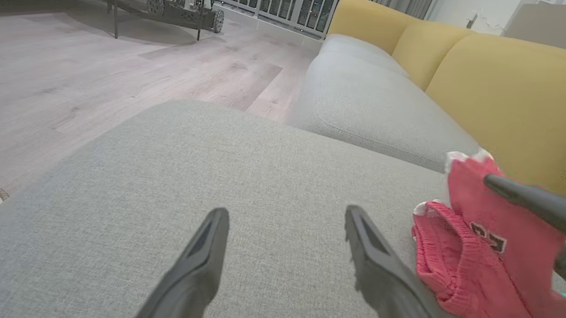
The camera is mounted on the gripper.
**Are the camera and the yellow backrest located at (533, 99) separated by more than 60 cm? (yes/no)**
Yes

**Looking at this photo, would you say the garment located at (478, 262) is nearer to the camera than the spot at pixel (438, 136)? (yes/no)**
Yes

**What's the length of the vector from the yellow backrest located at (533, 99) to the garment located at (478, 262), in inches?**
About 33.8 in

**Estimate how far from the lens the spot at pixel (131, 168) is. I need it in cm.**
About 30.9 cm

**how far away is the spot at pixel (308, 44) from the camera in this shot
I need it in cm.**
About 388.2 cm

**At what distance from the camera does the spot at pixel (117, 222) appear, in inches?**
About 9.5 in

